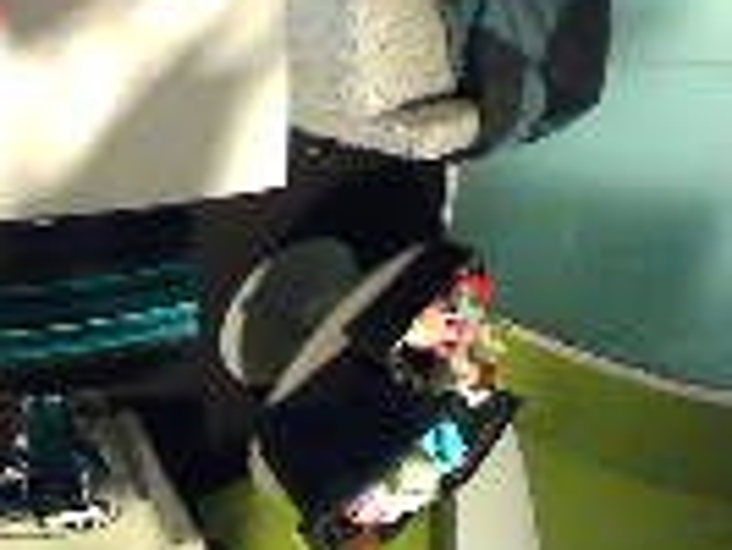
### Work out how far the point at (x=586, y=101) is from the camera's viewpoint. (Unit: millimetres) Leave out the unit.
1156

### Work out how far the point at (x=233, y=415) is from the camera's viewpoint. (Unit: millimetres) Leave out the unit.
1764

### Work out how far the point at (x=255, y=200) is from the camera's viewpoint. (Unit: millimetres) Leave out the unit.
1348

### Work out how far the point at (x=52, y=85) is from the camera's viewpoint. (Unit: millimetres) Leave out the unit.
222

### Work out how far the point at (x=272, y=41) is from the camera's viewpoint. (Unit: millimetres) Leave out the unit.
339

